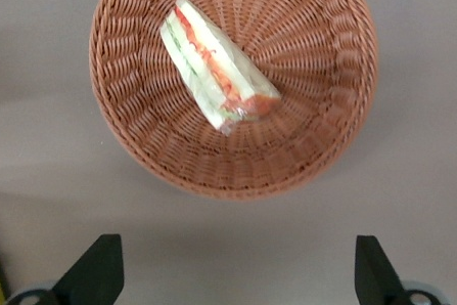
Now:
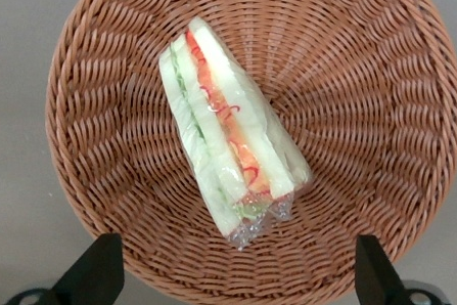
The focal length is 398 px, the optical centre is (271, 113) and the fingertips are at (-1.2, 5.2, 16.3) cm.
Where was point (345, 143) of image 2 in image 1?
[301, 70]
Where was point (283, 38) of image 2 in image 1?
[243, 1]
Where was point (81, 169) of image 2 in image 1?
[121, 115]
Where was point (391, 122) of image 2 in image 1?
[333, 49]
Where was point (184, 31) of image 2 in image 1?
[173, 8]
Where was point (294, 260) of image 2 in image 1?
[280, 160]
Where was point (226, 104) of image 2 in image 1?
[207, 50]
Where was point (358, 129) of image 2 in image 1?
[309, 58]
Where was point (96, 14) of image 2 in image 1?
[112, 6]
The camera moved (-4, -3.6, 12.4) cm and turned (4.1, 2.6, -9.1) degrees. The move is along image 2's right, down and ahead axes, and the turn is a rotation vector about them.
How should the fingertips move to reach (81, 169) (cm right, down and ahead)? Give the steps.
Same point in image 1: (121, 115)
Lens distortion: small
Without the rotation = (121, 115) rotated by (-4.1, -2.6, 9.1) degrees = (99, 118)
Parallax in y = 118 - 169 = -51 px
Pixels from centre = 118 - 113 = 5 px
Depth = (focal length · move down - pixels from centre · move ahead) / parallax = (398 · (-3.6) - 5 · 12.4) / (-51) = (-1432.8 - 62) / (-51) = -1494.8 / (-51) = 29.3 cm
Right of the camera ≈ -14.1 cm
Down from the camera ≈ 4.1 cm
Offset = (right, down, depth) - fingertips = (-14.1, 4.1, 29.3) - (-1.2, 5.2, 16.3) = (-12.9, -1.1, 13.0) cm
Would closing now pinch that exact spot? no
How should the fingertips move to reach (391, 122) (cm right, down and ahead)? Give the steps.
Same point in image 1: (333, 49)
Lens distortion: small
Without the rotation = (333, 49) rotated by (-4.1, -2.6, 9.1) degrees = (321, 87)
Parallax in x = 321 - 391 = -70 px
Pixels from centre = 321 - 271 = 50 px
Depth = (focal length · move right - pixels from centre · move ahead) / parallax = (398 · (-4) - 50 · 12.4) / (-70) = (-1592 - 620) / (-70) = -2212 / (-70) = 31.6 cm
Right of the camera = (x - centre x) · depth / focal length = (391 - 271) · 31.6 / 398 = 9.5 cm
Down from the camera = (y - centre y) · depth / focal length = (122 - 113) · 31.6 / 398 = 0.7 cm
Offset = (right, down, depth) - fingertips = (9.5, 0.7, 31.6) - (-1.2, 5.2, 16.3) = (10.7, -4.5, 15.3) cm
Would closing now pinch that exact spot? no
